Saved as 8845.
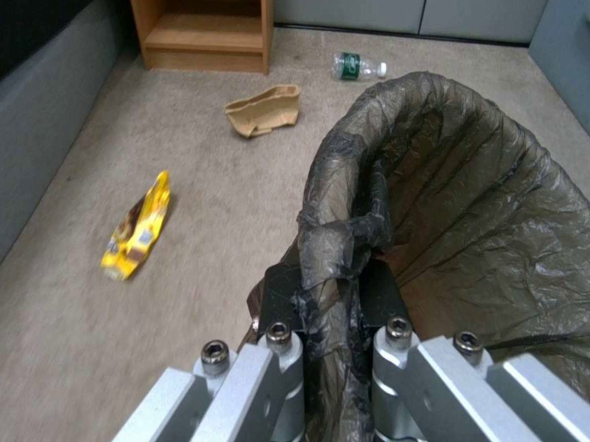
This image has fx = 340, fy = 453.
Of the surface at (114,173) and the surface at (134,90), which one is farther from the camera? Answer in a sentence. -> Comparing the surface at (134,90) with the surface at (114,173), the object at greater depth is the surface at (134,90).
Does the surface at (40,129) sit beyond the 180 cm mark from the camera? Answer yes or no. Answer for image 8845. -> no
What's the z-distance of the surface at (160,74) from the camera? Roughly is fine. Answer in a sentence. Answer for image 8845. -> Relative to the camera, the surface at (160,74) sits at a depth of 108 cm.
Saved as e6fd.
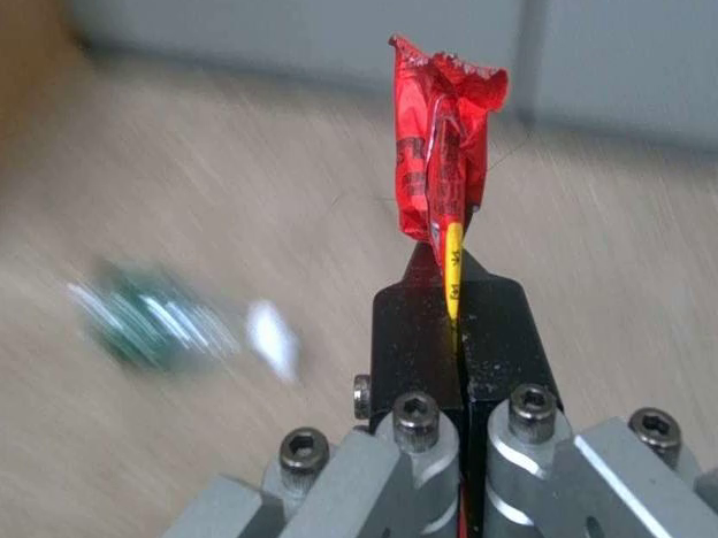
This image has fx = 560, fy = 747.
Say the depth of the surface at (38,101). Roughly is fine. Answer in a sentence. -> Seen from the camera, the surface at (38,101) lies at a depth of 67 cm.
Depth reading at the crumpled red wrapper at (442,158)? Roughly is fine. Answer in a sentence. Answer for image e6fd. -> Seen from the camera, the crumpled red wrapper at (442,158) lies at a depth of 13 cm.
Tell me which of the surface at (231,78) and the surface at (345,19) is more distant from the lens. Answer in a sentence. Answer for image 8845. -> Between the surface at (231,78) and the surface at (345,19), the object deeper in the scene is the surface at (345,19).
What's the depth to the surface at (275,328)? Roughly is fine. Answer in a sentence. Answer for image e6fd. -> The depth of the surface at (275,328) is 51 cm.
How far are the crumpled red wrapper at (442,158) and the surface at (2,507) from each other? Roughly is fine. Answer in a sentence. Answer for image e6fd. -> The actual distance between the crumpled red wrapper at (442,158) and the surface at (2,507) is close to 46 cm.
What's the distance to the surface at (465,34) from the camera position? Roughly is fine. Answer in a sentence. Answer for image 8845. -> From where the picture was taken, the surface at (465,34) is about 129 cm away.
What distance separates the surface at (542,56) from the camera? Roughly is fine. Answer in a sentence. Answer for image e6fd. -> Along the camera's viewing axis, the surface at (542,56) is 56 cm out.
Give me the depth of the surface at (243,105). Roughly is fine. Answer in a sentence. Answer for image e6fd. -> The camera's distance to the surface at (243,105) comes out to 70 cm.
